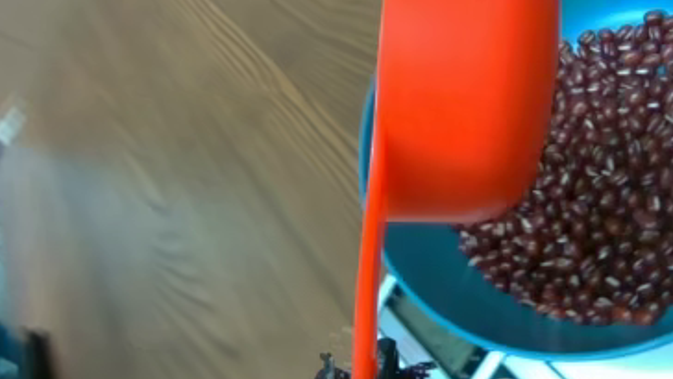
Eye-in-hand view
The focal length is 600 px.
- What's the depth of the spot at [143, 97] in this frame?
- 63.5 cm
- What's the depth of the spot at [354, 150] in this frame?
- 39.7 cm
- What's the depth of the spot at [572, 189] in this frame?
- 22.6 cm
- What's the depth of the spot at [614, 156] in this frame?
- 22.1 cm
